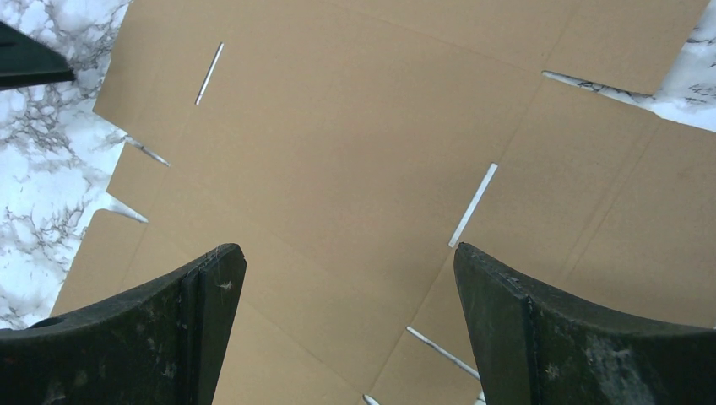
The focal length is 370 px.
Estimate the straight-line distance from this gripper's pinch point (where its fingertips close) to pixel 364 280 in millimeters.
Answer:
114

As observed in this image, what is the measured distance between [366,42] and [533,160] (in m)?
0.145

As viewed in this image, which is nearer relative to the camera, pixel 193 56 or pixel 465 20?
pixel 465 20

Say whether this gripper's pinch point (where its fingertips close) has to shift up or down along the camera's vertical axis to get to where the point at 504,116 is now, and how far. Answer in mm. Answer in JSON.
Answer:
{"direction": "up", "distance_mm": 75}

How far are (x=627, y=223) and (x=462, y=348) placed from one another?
12.0 centimetres

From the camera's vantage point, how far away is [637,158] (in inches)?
7.92

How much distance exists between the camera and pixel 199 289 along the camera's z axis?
108 millimetres

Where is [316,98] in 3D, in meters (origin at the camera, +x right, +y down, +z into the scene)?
(-0.034, -0.082, 0.282)

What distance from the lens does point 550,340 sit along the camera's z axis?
7.4 centimetres

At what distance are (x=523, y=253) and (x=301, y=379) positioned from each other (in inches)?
7.17

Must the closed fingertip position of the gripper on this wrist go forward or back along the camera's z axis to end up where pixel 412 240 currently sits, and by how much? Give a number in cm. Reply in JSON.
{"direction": "forward", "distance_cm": 9.7}

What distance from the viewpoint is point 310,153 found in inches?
11.05

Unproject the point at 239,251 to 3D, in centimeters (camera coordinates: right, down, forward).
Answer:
(-4.8, 1.8, 14.5)

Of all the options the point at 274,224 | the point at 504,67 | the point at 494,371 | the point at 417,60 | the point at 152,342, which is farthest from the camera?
the point at 274,224

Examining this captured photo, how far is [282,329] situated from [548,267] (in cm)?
19.2

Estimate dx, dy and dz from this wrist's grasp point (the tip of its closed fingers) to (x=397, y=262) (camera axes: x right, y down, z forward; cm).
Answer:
(3.0, 2.1, 10.0)

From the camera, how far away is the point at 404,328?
245mm

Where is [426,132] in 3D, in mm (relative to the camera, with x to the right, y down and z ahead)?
(45, -49, 247)

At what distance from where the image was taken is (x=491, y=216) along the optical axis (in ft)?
0.749

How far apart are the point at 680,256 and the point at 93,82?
0.523 metres

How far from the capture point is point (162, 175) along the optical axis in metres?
0.340

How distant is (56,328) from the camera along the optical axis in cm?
6.7

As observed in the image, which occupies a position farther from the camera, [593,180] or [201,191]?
[201,191]

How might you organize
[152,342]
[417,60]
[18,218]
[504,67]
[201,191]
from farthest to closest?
[18,218] → [201,191] → [417,60] → [504,67] → [152,342]

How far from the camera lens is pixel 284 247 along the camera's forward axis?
0.933ft

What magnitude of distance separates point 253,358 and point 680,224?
29.4 centimetres

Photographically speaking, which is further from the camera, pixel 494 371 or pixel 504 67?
pixel 504 67
